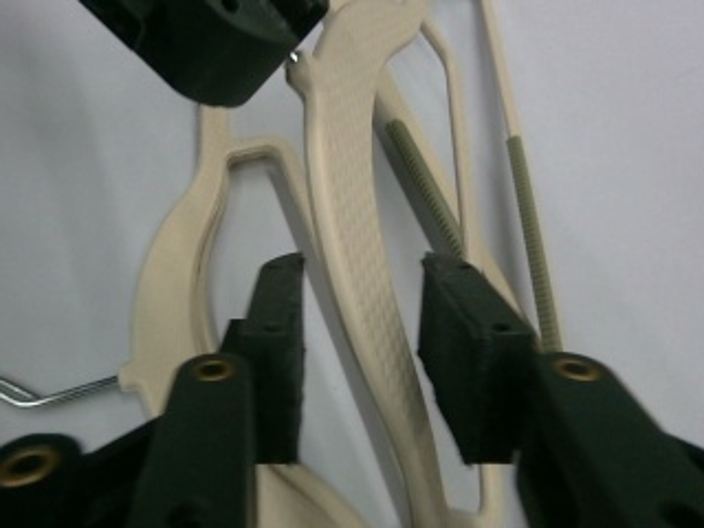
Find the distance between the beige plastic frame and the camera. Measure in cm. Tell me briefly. Around 10.3cm.
